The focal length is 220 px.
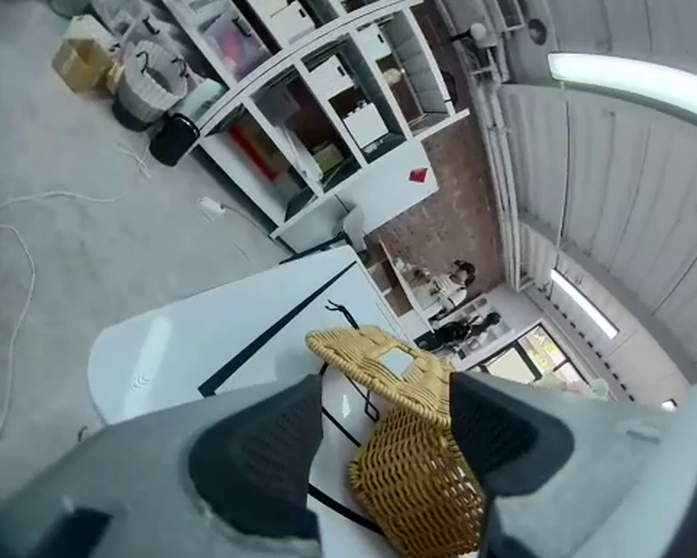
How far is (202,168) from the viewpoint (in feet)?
4.865

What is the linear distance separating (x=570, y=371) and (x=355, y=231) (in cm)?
452.7

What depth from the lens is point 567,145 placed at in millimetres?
1239

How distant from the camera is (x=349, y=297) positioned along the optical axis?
0.383 m

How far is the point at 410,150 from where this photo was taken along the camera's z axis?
1.579 metres

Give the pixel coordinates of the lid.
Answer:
(378, 363)

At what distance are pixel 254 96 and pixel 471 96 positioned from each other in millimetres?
2221

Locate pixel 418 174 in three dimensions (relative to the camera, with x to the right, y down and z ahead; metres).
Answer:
(0.586, -0.920, 1.719)

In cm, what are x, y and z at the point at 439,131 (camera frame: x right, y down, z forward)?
(96.9, -167.5, 200.3)

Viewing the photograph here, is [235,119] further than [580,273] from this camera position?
No

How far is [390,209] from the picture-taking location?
192.3cm

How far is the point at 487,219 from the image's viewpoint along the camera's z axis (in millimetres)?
2893

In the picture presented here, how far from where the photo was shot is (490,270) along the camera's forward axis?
3694 millimetres

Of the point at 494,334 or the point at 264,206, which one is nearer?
the point at 264,206

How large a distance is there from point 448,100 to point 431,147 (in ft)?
2.887

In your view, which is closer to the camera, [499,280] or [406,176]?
[406,176]

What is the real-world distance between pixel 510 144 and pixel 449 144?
94.1cm

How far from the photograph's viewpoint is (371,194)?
1808 millimetres
